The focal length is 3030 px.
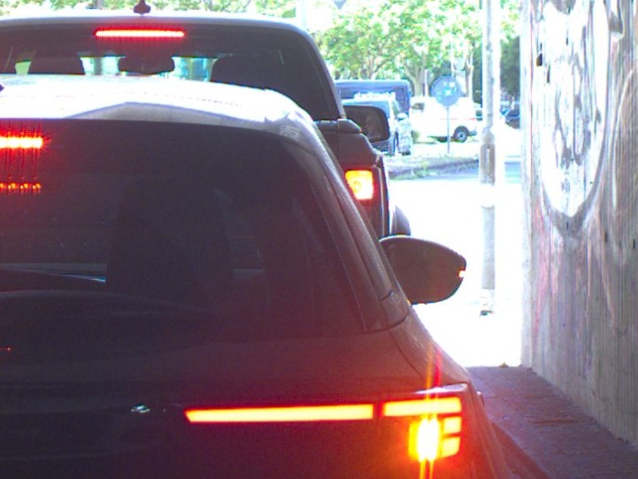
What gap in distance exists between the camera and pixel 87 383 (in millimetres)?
4357

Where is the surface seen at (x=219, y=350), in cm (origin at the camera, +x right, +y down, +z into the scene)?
(-15, 16, 453)

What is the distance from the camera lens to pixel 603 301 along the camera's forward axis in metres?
13.8

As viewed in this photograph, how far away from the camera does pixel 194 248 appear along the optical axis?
15.3 feet

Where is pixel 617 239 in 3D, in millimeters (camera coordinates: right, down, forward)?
(1316, 0, 13412)

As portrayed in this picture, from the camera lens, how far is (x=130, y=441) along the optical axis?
4.35 meters

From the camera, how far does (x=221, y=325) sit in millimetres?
4508

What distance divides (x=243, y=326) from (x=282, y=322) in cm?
8

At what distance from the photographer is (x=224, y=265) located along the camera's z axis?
4.58 m

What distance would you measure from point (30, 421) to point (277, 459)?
407mm

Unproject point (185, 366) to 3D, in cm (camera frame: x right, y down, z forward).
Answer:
(-20, 19, 445)

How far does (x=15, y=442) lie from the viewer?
13.9 ft

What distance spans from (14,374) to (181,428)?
10.5 inches

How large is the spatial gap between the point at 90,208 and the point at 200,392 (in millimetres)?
449

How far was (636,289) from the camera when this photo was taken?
1274cm

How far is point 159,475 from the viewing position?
4.29 m
